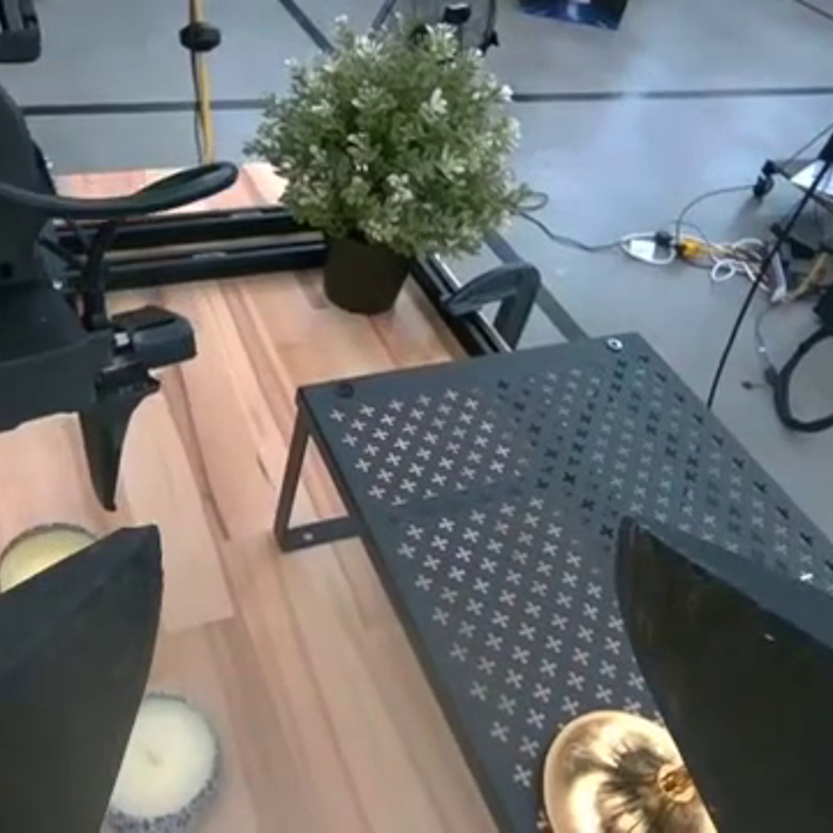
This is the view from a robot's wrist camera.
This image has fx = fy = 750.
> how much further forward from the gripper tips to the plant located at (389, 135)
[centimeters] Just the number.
44.0
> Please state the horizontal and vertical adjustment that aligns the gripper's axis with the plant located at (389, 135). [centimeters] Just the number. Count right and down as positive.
3.2, -5.8
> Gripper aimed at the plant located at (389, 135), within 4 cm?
No
